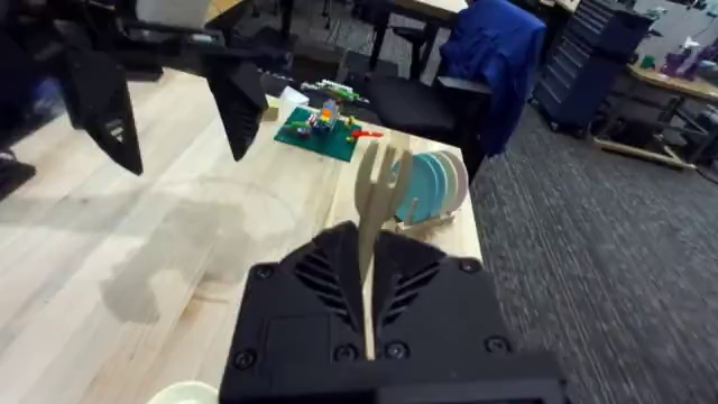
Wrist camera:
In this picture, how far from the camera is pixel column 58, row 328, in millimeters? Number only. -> 432
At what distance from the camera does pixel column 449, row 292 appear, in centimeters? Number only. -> 12.9
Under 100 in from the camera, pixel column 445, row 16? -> yes
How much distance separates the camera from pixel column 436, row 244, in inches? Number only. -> 27.2
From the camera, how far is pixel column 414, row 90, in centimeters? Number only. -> 194.6
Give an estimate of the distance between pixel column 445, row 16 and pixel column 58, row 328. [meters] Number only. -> 2.006
